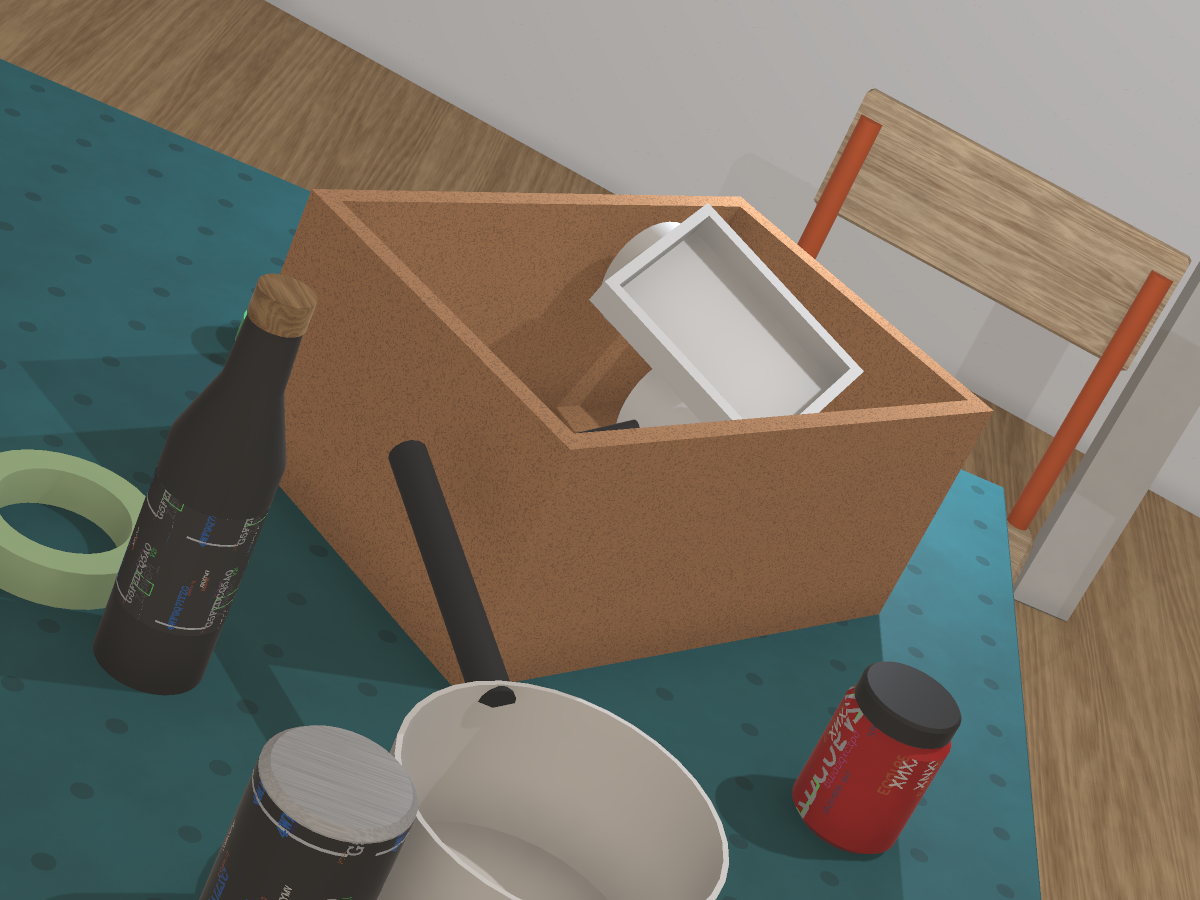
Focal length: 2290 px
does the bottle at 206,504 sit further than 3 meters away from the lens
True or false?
False.

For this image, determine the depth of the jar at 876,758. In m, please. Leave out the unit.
1.27

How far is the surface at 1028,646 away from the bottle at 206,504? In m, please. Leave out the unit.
2.58

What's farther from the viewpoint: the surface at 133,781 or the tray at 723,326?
tray at 723,326

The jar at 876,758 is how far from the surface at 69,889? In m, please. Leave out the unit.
0.46

